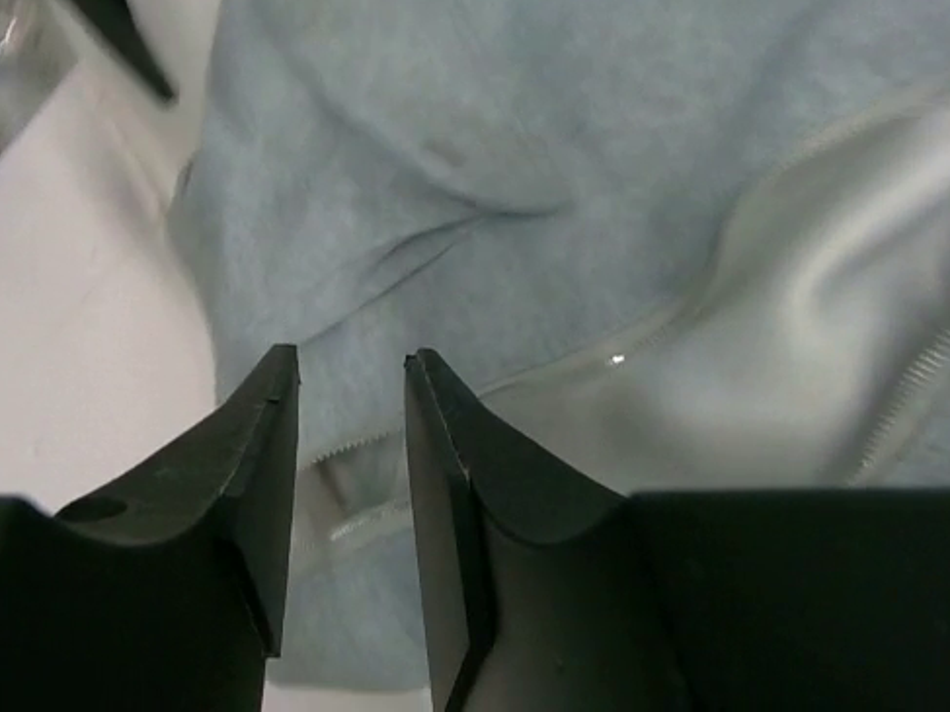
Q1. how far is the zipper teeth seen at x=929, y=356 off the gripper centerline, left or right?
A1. right: 0.165 m

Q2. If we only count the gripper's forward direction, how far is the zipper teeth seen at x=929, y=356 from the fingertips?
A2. 0.038 m

